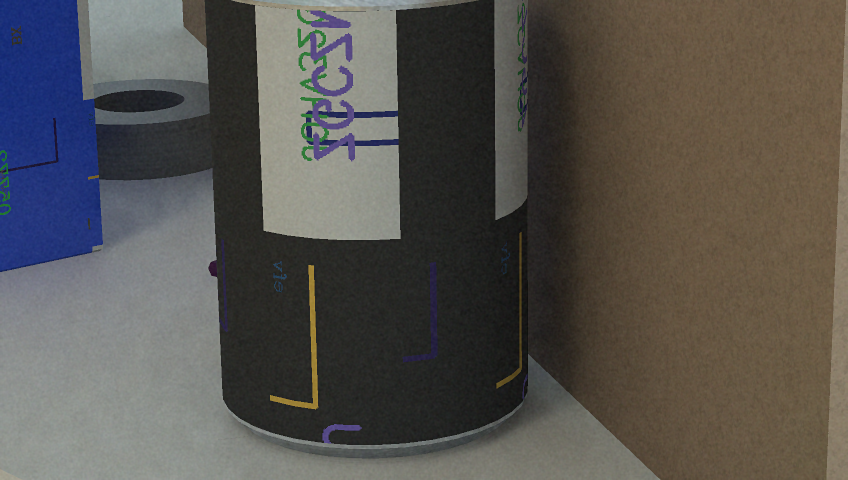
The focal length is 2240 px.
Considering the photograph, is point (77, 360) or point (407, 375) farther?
point (77, 360)

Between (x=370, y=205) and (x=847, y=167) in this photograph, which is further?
(x=370, y=205)

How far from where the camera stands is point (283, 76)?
487 millimetres

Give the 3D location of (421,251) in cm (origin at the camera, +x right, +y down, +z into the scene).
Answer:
(-0.1, 0.3, 49.7)

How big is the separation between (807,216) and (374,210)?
112 millimetres

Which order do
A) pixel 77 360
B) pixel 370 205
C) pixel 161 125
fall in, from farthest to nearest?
pixel 161 125
pixel 77 360
pixel 370 205

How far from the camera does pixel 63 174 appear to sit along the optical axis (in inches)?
25.74

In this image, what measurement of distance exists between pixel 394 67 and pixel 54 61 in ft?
0.62

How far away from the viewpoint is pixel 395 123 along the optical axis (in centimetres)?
48.7

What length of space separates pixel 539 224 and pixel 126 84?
0.892ft

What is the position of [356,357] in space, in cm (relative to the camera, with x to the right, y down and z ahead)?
(-1.5, 2.6, 50.2)

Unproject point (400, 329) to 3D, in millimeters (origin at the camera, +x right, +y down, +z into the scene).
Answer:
(-5, 20, 501)

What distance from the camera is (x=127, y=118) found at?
0.74 metres

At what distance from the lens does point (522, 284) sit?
524 millimetres

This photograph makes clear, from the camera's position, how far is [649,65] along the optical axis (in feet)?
1.58

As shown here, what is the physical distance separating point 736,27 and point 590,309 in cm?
11.2

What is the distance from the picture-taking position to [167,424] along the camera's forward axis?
53.6 cm

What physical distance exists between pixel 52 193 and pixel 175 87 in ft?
0.46

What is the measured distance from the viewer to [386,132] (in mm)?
487

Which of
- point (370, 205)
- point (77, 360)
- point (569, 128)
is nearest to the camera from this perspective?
point (370, 205)

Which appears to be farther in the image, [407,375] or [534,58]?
[534,58]

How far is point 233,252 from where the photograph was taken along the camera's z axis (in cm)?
51.3
